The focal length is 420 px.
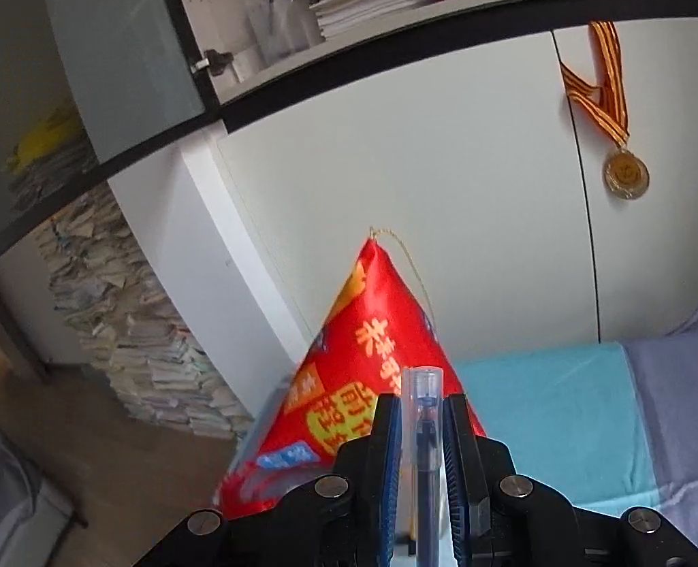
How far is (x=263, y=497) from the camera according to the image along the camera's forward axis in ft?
1.24

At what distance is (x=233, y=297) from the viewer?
736 millimetres

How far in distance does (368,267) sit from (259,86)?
418 mm

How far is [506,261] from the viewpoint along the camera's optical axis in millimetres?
579

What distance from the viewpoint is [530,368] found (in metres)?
0.39

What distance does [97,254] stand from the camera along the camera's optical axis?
3.328ft

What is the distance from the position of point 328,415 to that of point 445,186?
1.196 ft

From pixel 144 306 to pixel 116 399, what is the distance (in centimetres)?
114.5

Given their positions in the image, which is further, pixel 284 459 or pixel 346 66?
pixel 346 66

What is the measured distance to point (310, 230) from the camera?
2.208 feet

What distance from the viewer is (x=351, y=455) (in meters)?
0.09

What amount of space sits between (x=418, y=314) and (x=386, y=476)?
0.824 ft

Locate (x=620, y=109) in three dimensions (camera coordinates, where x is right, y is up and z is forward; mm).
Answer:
(313, 215, 391)

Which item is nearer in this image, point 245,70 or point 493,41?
point 493,41

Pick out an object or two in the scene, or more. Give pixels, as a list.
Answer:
- clear blue gel pen (424, 506)

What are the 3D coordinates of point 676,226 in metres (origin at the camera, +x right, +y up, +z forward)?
(0.444, 0.085, 0.444)

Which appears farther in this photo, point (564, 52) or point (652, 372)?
point (564, 52)

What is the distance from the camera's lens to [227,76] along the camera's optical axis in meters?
0.64
